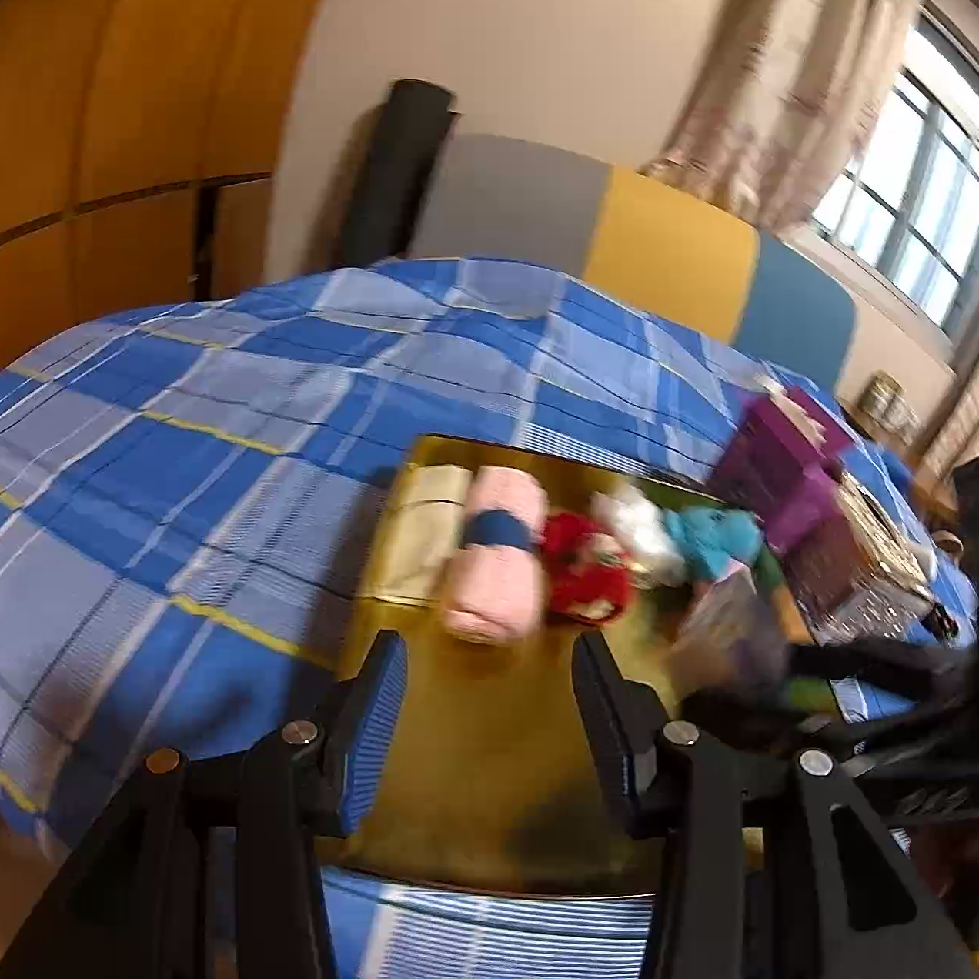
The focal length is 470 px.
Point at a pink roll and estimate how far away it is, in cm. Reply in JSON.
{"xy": [492, 598], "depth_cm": 24.1}
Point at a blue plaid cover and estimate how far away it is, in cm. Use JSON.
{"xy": [124, 546], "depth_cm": 24.0}
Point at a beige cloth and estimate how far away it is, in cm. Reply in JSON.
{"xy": [428, 515], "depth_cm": 29.2}
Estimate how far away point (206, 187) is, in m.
0.72
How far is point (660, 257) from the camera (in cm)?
87.4
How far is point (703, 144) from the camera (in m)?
0.83
